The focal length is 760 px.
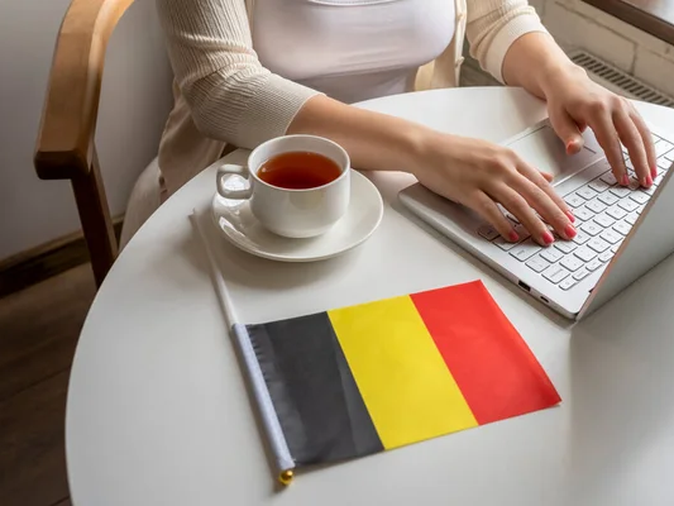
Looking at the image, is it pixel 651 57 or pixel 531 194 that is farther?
pixel 651 57

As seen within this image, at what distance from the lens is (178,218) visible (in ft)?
2.72

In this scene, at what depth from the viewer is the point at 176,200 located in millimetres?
854

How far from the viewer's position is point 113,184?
1763 mm

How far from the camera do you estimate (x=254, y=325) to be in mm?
701

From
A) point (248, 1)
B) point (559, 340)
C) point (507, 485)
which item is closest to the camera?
point (507, 485)

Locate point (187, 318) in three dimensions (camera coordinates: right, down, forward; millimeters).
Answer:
(-138, 60, 711)

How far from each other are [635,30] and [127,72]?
1.04 meters

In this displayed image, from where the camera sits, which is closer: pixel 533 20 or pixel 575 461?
pixel 575 461

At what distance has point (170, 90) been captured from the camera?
1.76 metres

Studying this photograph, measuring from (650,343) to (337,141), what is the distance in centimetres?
41

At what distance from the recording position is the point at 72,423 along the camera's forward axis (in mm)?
626

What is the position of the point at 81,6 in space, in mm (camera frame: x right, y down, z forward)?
(-352, -339, 1060)

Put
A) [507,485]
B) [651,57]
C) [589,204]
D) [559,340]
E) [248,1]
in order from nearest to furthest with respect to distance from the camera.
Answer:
[507,485], [559,340], [589,204], [248,1], [651,57]

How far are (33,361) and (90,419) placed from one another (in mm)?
1106

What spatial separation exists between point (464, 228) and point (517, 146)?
0.58 feet

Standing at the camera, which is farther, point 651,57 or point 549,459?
point 651,57

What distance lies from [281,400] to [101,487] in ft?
0.50

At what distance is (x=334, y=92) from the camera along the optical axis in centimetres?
114

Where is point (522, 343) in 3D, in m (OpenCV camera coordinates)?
(0.17, 0.08, 0.69)

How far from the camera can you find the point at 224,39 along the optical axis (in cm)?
94

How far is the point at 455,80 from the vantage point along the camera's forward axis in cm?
127

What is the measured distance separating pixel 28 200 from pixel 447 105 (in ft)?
3.42
